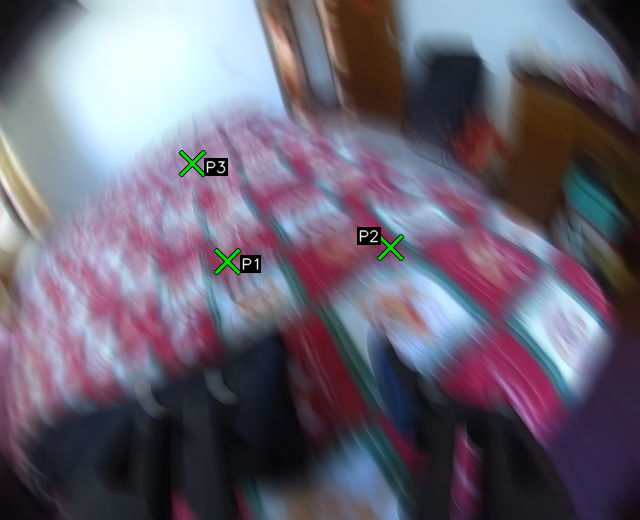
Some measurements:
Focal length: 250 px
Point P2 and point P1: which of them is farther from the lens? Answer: point P1
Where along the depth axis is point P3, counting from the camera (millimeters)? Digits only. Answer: 657
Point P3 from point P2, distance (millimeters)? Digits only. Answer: 737
